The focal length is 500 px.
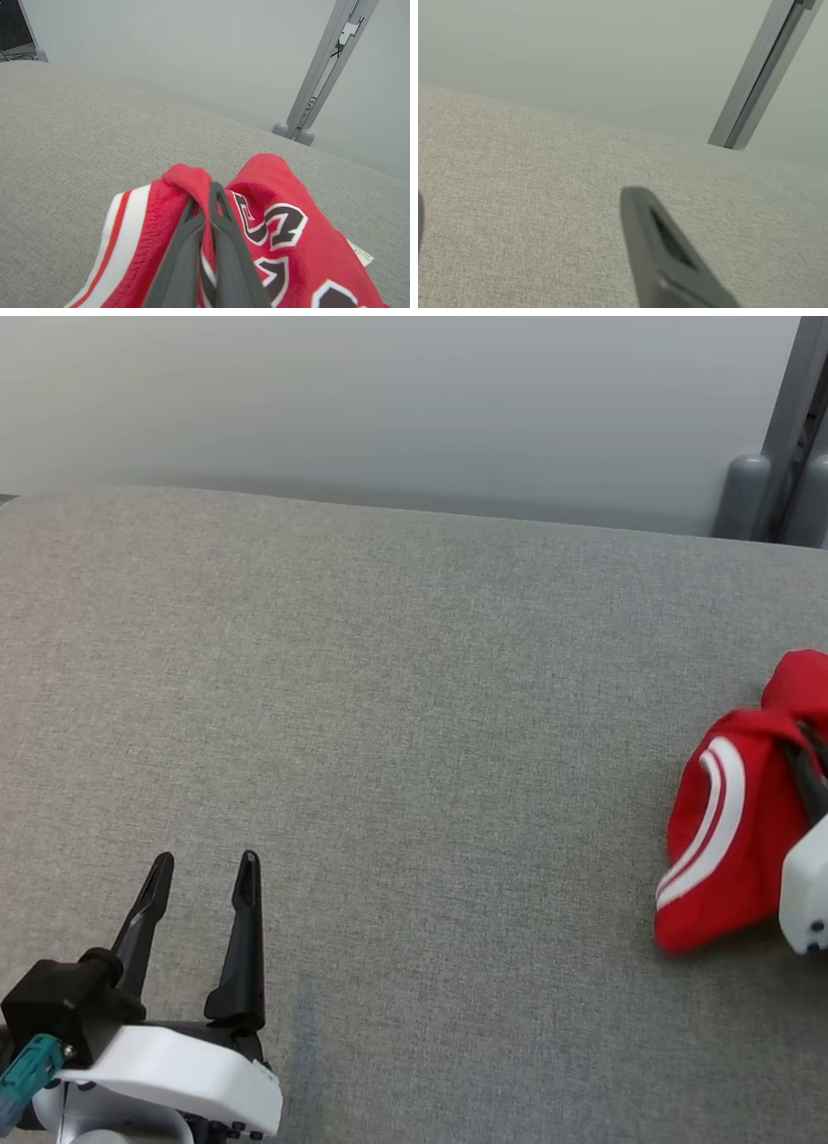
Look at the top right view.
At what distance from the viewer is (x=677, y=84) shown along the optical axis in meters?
0.747

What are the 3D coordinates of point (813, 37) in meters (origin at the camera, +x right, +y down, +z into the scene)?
(0.259, -0.160, 0.740)

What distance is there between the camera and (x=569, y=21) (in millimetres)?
683

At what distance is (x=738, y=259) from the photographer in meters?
0.319

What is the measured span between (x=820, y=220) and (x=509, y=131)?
0.790 feet

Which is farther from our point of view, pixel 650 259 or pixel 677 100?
pixel 677 100

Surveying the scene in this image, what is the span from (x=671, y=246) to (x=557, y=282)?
0.177 meters

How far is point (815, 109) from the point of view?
79.6cm

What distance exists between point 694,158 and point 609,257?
0.588 ft

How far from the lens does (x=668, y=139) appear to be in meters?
0.466

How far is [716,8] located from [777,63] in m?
0.126

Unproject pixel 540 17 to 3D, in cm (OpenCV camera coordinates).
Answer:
(-11.1, -18.6, 67.5)

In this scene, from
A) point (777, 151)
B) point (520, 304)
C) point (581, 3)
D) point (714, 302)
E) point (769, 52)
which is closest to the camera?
point (714, 302)

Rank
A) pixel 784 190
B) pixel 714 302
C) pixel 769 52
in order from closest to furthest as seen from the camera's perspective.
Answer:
1. pixel 714 302
2. pixel 784 190
3. pixel 769 52

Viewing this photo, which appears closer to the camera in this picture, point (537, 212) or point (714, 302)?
point (714, 302)

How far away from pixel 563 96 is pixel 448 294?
1.744ft

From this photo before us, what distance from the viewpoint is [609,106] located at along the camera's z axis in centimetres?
75.4

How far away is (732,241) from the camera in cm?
33.4

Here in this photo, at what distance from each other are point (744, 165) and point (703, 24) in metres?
0.307

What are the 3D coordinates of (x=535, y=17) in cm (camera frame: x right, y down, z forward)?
(-12.0, -18.6, 67.4)

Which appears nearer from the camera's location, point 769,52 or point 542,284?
point 542,284

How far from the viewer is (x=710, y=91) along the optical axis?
0.758m

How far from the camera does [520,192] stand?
0.312m
